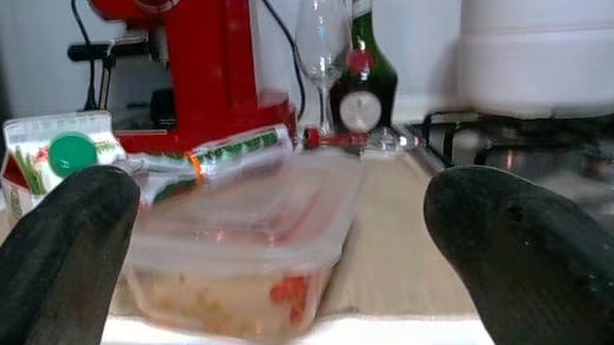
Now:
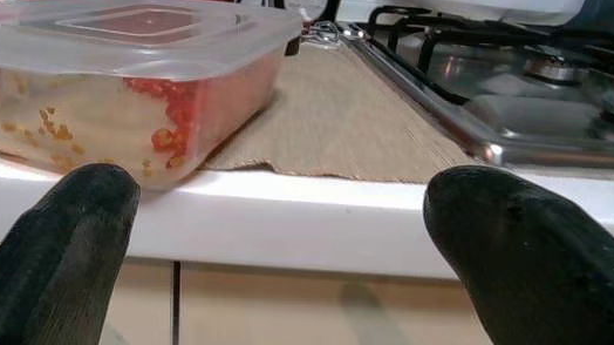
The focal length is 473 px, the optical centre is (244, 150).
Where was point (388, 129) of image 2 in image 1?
hidden
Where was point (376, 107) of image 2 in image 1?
hidden
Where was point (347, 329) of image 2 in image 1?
out of view
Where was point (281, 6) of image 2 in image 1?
[339, 119]
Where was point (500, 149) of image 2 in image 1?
hidden
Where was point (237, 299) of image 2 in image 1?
out of view
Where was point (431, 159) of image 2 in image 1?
hidden
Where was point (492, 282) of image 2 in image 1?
on the gripper
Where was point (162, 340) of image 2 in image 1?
out of view
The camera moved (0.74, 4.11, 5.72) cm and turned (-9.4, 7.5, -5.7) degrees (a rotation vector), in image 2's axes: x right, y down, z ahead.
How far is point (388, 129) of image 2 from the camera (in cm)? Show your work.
In image 1: hidden, so can't triangulate
Depth by eye ~ 28.0 cm
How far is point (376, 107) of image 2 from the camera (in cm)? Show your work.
In image 1: hidden, so can't triangulate
Depth by eye ~ 31.8 cm
